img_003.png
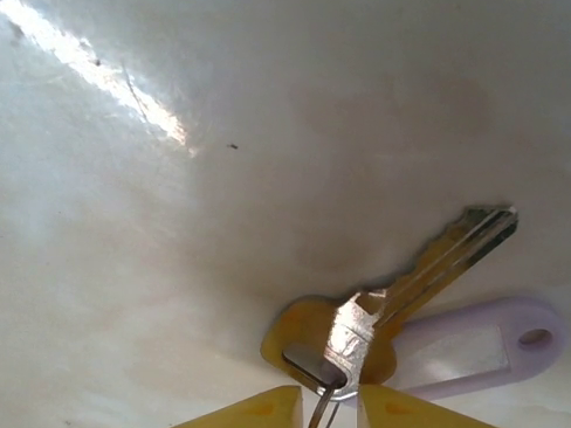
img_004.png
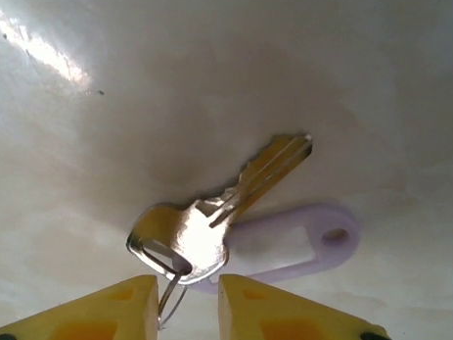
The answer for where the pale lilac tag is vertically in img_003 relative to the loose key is down.
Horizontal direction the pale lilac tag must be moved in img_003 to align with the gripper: left.
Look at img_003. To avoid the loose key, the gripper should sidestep left.
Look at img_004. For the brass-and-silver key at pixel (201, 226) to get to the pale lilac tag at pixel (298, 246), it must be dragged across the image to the right.
